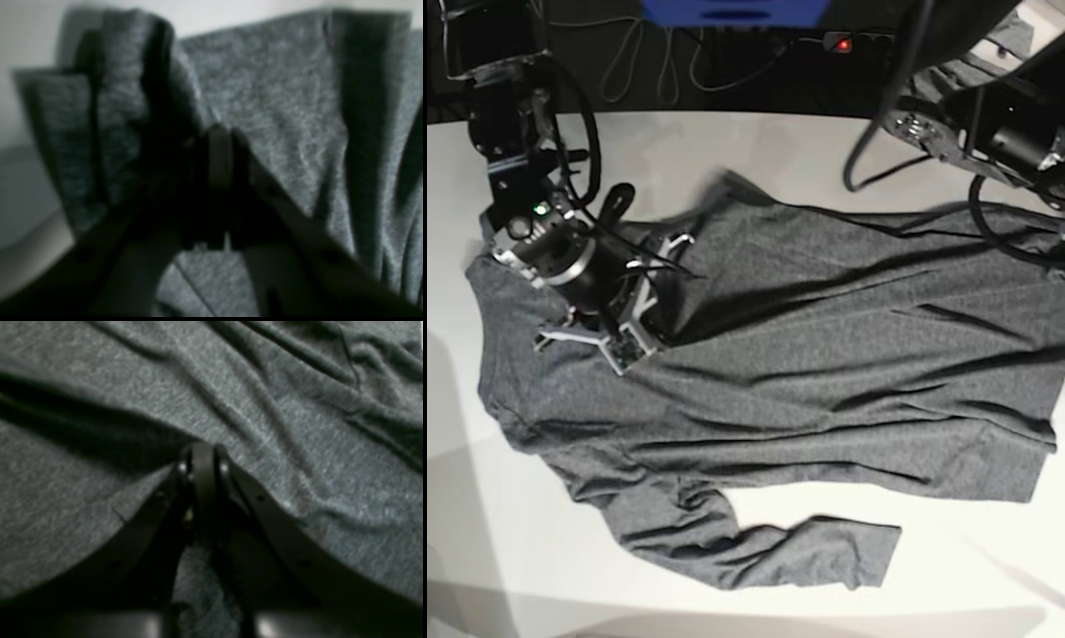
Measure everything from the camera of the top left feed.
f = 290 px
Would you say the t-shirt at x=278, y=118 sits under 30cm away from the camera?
Yes
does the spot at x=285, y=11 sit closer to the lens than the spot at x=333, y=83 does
Yes
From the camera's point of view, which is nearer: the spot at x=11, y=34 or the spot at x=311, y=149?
spot at x=11, y=34
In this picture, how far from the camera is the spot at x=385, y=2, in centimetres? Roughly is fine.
17
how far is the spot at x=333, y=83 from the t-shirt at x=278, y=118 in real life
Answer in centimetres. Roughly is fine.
4
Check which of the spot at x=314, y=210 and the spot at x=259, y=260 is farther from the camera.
spot at x=314, y=210
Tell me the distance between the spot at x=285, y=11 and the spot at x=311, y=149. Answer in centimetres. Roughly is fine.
8
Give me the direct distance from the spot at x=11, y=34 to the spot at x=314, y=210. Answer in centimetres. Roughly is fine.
18
